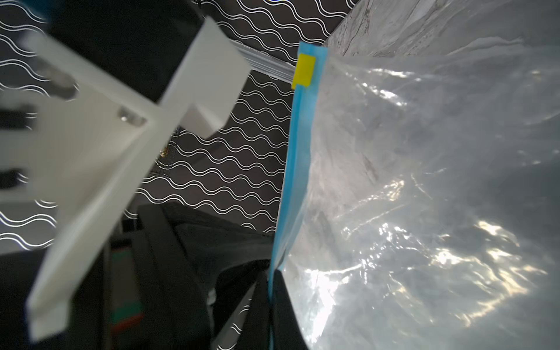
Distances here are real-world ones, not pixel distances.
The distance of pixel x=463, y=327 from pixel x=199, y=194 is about 50.2 centimetres.
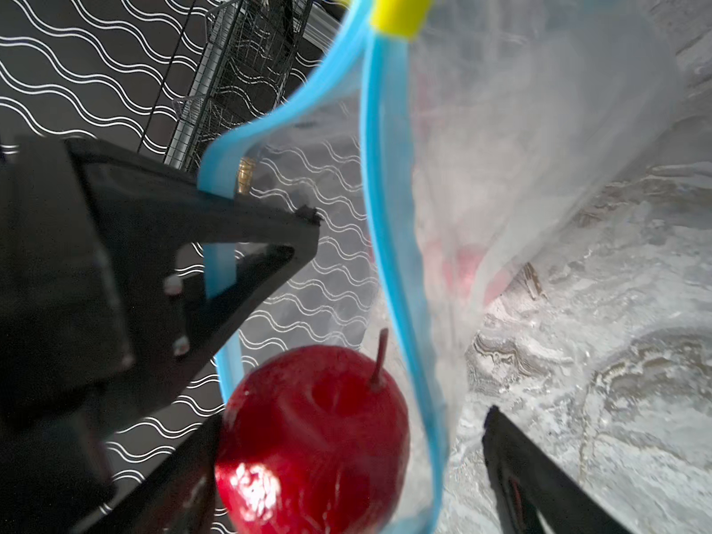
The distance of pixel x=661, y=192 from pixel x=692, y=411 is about 14.9 centimetres.
